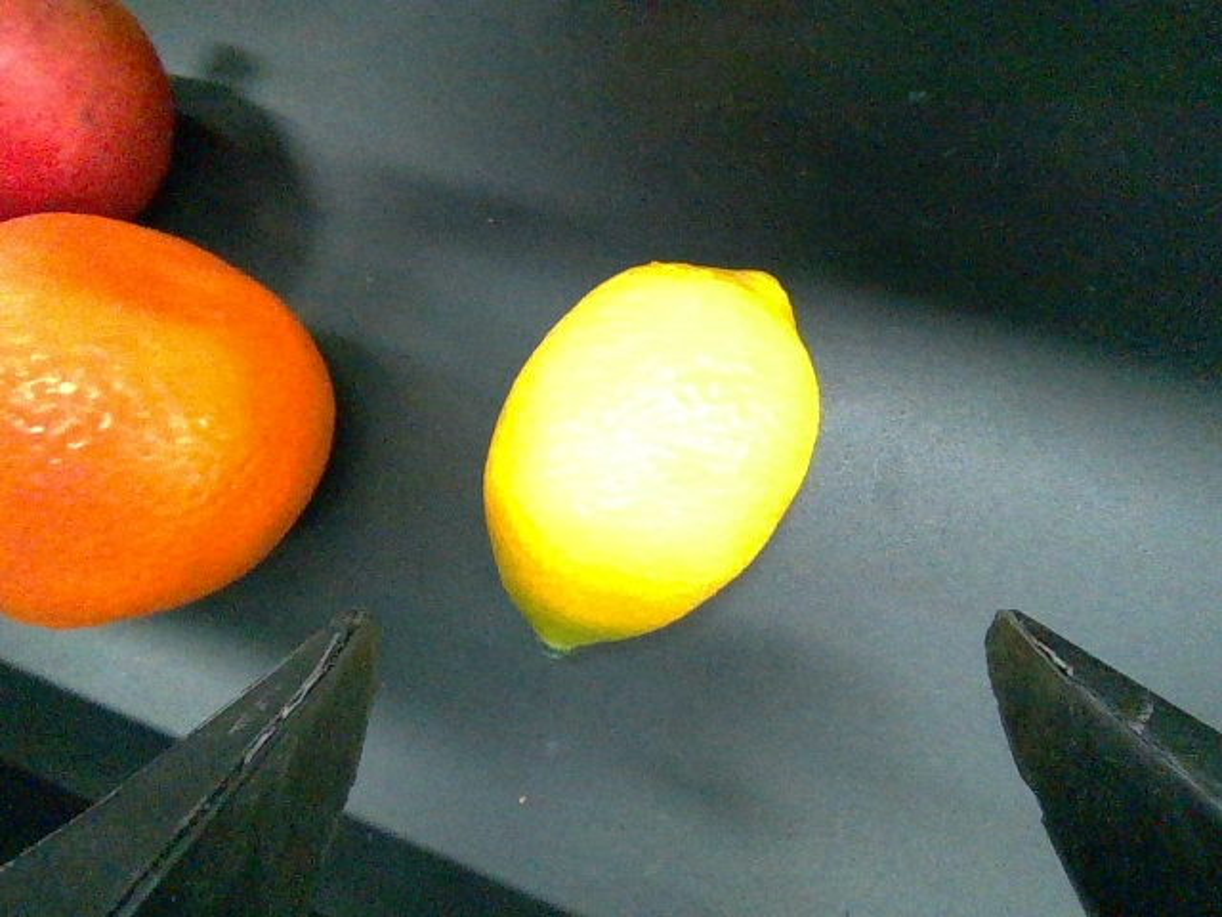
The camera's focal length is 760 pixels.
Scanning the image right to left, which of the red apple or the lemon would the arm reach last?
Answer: The red apple
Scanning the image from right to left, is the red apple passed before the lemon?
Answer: No
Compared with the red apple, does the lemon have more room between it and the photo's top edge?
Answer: Yes
